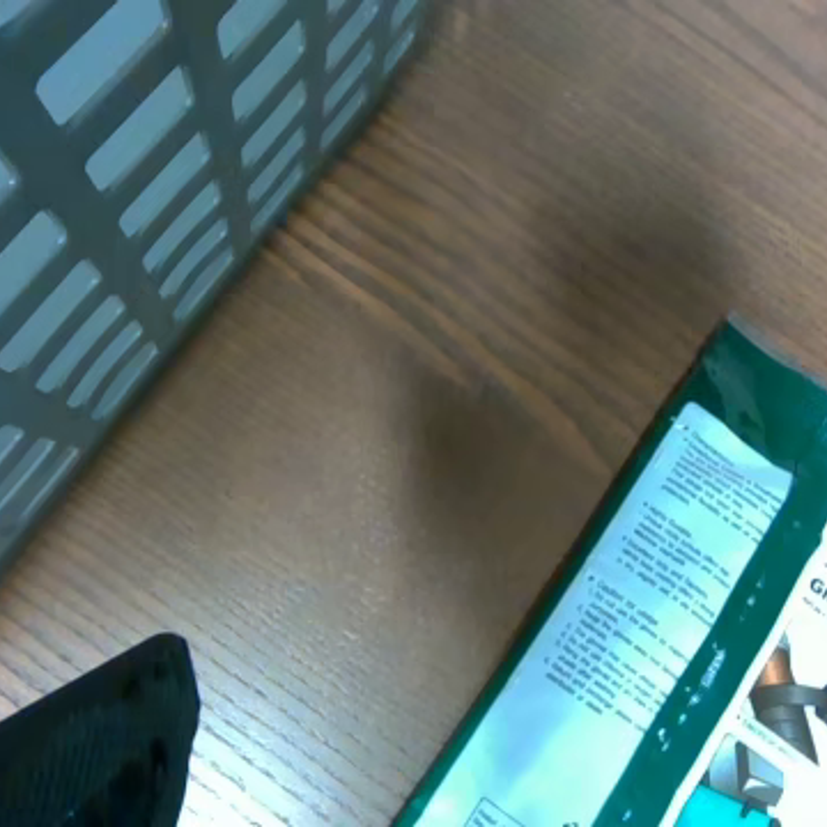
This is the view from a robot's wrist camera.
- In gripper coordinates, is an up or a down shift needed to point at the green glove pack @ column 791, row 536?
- down
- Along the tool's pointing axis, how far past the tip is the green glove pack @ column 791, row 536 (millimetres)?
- 161 millimetres
